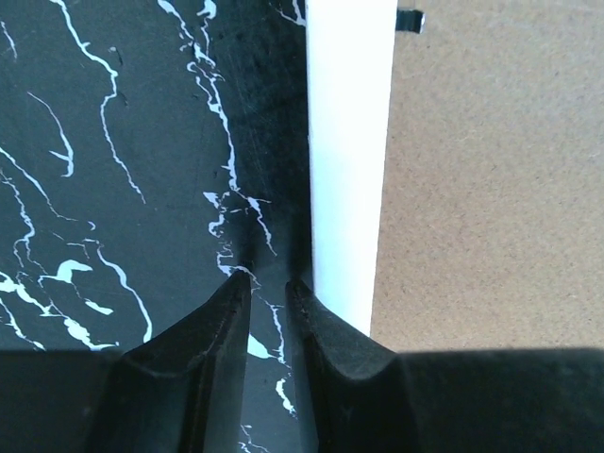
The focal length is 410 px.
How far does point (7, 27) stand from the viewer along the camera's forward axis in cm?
10.3

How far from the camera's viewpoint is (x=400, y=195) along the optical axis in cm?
13.3

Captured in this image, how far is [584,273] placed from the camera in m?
0.152

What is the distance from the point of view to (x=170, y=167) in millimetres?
126

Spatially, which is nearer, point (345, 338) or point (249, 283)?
point (345, 338)

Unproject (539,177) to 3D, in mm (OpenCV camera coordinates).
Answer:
(73, -15, 130)

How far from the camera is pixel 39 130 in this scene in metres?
0.119

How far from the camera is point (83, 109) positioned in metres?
0.116

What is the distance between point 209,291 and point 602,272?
0.143 meters

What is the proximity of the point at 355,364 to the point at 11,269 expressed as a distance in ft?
0.473

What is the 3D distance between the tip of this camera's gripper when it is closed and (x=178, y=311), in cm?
4.3

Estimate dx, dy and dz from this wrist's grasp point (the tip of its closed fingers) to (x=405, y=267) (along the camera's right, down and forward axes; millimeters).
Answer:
(50, -4, 1)

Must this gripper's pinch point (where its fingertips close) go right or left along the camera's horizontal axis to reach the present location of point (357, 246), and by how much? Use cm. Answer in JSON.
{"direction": "right", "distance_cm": 2.8}

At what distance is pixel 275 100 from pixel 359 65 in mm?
28

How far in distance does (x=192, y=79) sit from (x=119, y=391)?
0.309ft

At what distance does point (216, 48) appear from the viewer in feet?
0.353

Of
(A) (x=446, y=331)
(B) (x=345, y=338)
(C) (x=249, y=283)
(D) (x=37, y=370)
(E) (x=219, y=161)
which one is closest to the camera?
(D) (x=37, y=370)

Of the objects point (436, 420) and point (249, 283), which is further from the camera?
point (249, 283)

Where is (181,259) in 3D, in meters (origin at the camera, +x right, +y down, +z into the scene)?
(-0.044, 0.012, 0.147)

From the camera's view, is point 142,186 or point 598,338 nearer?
point 142,186

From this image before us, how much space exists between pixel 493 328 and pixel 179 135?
0.141 metres

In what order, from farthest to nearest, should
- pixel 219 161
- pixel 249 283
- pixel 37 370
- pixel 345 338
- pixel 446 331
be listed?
pixel 446 331 → pixel 249 283 → pixel 219 161 → pixel 345 338 → pixel 37 370

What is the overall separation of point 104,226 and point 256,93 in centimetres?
7.1

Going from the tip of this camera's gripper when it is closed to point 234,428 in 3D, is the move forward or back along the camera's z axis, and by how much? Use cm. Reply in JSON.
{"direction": "back", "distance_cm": 3.7}

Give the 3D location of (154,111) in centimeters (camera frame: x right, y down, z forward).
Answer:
(-4.3, -3.3, 11.7)

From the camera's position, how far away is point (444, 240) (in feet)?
0.470

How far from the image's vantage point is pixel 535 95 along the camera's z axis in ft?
0.381
